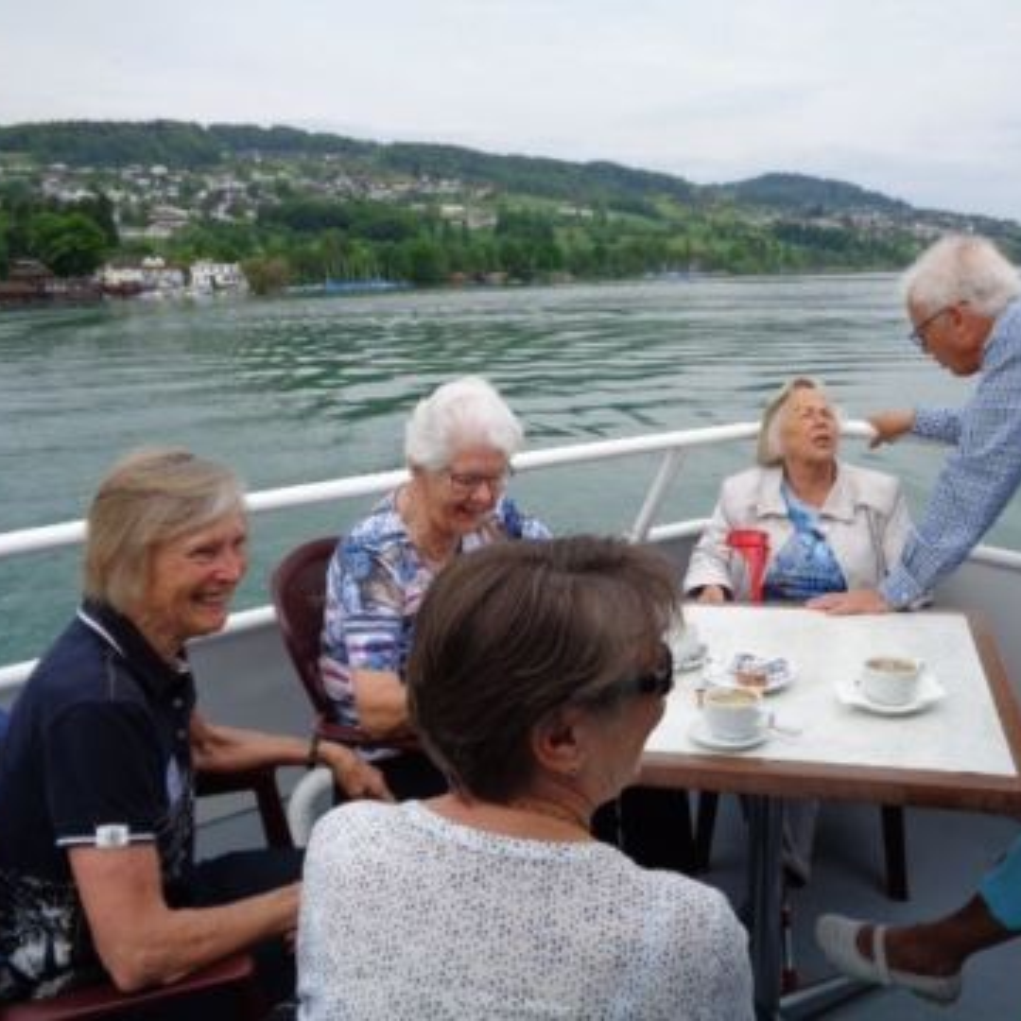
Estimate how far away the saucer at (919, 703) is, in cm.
157.4
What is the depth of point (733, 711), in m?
1.45
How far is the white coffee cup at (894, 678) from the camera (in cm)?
154.8
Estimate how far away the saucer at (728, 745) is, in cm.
144.6
